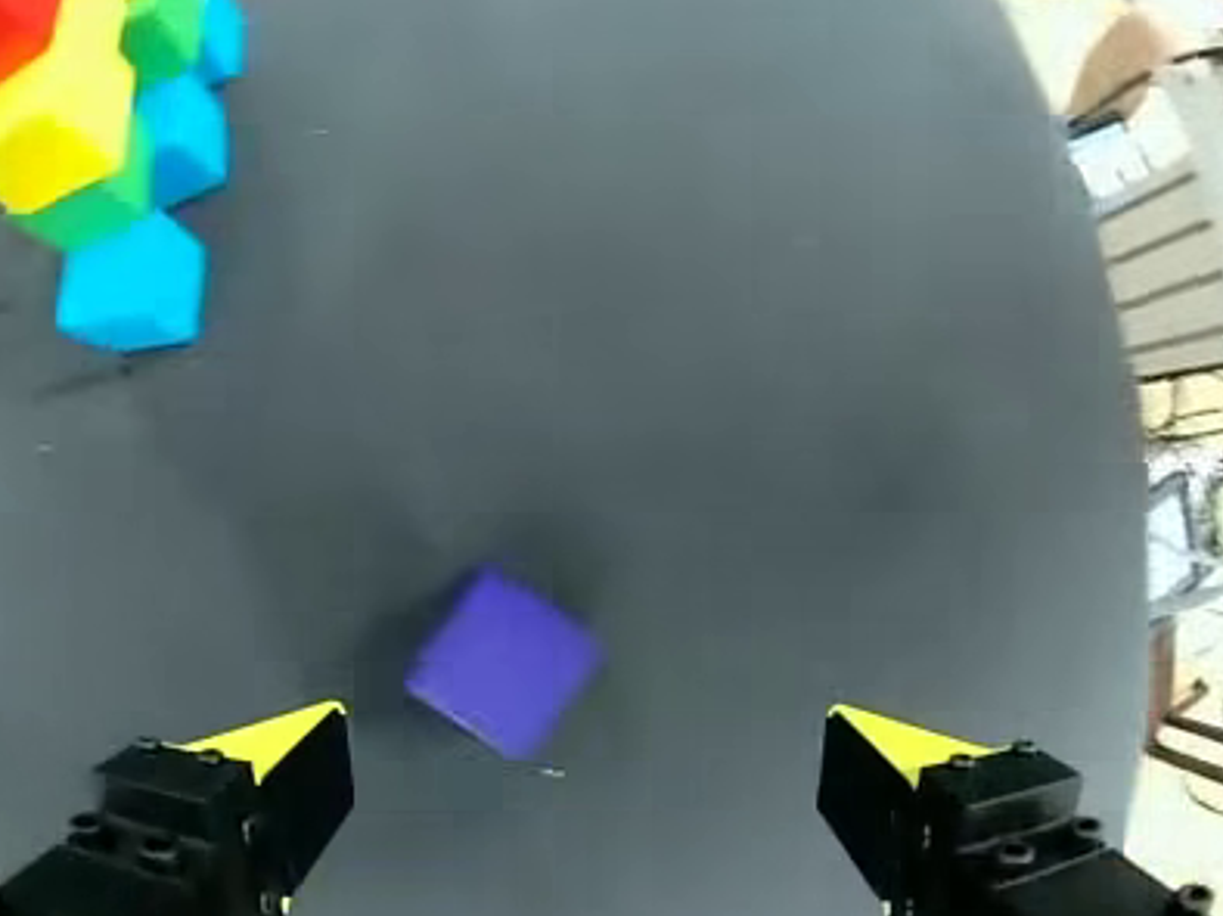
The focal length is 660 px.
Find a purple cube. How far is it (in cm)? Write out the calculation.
Location: (498, 666)
Edges: (442, 623), (568, 707)
Size in the image = √((568 − 442)² + (707 − 623)²) = 151 px
Physical size ≈ 3.3 cm
Depth = focal length × physical size ÷ size in the image = 660 × 3.3 ÷ 151 = 14.4 cm
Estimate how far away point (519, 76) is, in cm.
17.1
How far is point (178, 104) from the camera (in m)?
0.13
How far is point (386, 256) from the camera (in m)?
0.17
